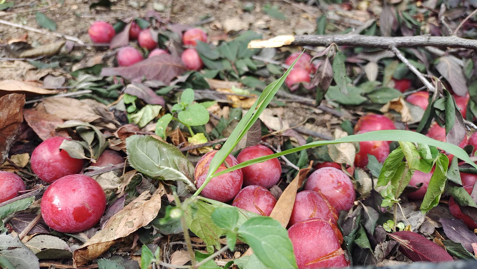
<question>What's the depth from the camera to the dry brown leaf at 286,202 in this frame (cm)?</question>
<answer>Looks like 25.5 cm.</answer>
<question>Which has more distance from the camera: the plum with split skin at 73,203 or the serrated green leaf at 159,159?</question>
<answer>The serrated green leaf is farther.</answer>
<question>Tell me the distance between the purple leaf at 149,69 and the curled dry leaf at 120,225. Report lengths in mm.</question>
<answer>The distance is about 218 mm.</answer>
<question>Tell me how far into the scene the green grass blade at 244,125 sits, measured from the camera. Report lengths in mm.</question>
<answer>Roughly 234 mm from the viewpoint.</answer>
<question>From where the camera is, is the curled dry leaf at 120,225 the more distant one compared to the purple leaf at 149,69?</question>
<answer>no</answer>
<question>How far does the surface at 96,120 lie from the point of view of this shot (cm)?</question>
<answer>Estimated at 32.5 cm.</answer>
